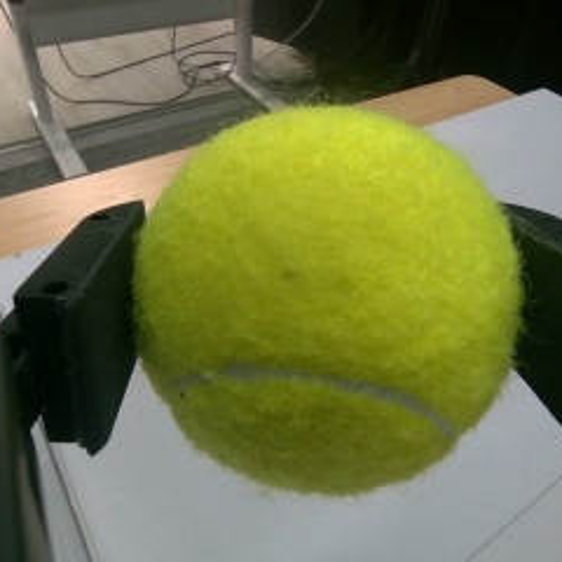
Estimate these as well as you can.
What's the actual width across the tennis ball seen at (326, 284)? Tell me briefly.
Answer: 0.055m wide.
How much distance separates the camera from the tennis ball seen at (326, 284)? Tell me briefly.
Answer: Around 0.059m.
